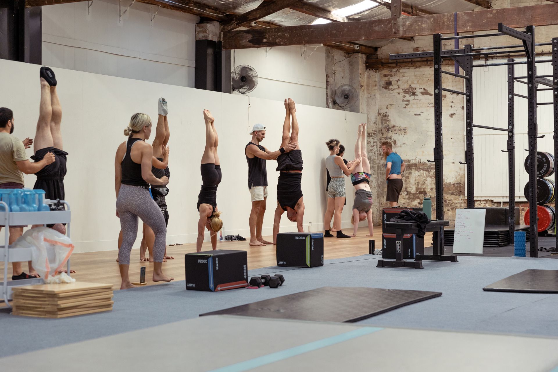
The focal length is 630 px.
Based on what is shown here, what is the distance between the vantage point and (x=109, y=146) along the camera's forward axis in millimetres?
8344

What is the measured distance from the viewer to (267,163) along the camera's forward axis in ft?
36.1

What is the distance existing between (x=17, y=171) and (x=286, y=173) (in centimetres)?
436

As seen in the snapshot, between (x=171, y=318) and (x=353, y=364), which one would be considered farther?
(x=171, y=318)

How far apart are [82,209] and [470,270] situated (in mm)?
4773

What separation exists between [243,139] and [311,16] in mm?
2770

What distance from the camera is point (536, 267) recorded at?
236 inches

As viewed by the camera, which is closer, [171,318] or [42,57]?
[171,318]

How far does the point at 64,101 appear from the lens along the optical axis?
7793 mm

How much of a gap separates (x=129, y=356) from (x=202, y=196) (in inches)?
179

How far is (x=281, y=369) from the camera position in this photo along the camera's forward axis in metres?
2.32

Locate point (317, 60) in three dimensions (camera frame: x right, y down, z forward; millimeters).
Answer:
(790, -2603, 13102)

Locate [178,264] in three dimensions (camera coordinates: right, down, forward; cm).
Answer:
(-104, 81, 657)

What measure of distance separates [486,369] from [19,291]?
2.81 metres

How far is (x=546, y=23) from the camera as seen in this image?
350 inches

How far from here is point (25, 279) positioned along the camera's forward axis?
4.32 m

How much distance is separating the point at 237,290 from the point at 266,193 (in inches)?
160

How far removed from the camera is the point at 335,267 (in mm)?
6141

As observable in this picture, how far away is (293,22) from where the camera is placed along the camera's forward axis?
11727 mm

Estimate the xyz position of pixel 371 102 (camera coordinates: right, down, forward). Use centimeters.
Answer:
(204, -184, 1398)

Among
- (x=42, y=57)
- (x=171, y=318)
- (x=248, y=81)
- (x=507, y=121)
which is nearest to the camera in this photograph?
(x=171, y=318)

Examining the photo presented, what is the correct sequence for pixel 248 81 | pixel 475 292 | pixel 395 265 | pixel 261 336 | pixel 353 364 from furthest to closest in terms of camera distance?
pixel 248 81 > pixel 395 265 > pixel 475 292 > pixel 261 336 > pixel 353 364

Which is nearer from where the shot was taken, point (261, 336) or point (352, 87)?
point (261, 336)
